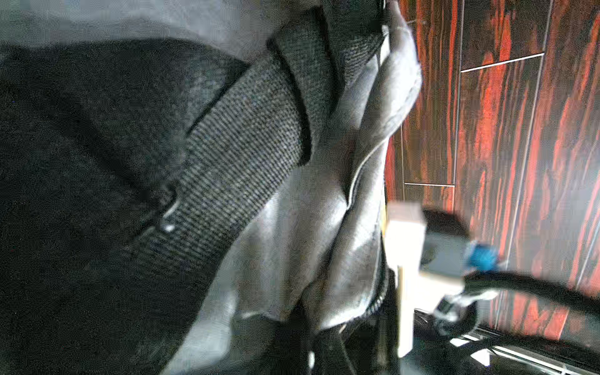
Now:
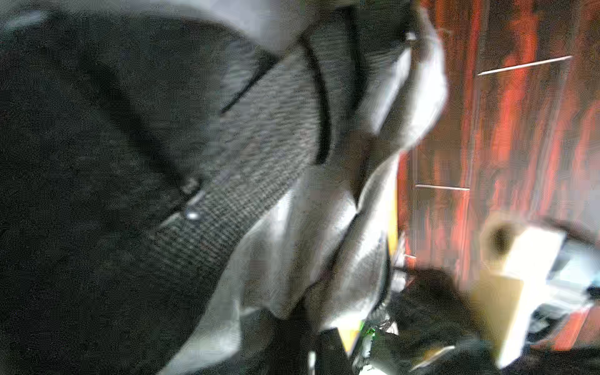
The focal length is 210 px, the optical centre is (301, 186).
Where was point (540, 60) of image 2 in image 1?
[516, 57]
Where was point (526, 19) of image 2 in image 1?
[501, 17]
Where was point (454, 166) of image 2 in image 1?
[440, 164]
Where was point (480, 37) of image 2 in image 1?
[460, 36]
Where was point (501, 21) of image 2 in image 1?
[478, 20]
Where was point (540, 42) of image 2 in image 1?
[516, 40]
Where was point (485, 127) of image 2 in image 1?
[468, 125]
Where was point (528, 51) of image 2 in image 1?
[505, 48]
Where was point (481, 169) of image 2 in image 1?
[466, 166]
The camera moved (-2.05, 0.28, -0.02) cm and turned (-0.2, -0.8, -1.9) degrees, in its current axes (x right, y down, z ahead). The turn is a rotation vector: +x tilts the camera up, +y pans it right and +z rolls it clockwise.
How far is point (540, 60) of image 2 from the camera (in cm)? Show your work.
Same point in image 1: (516, 57)
Lens distortion: small, but non-square pixels can throw off triangulation
Estimated depth ≈ 36.4 cm
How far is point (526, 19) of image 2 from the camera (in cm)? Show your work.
Same point in image 1: (501, 17)
Lens distortion: small, but non-square pixels can throw off triangulation
Estimated depth ≈ 35.8 cm
